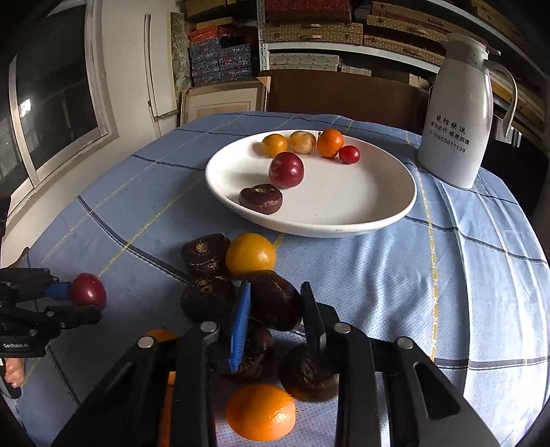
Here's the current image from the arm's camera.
For the white jug to have a larger x coordinate than the red fruit at pixel (287, 166), which way must the x-axis increase across the image: left or right? Right
If you traced a finger across the picture starting from its left side, would it hit the red fruit at pixel (287, 166) after the white jug? No
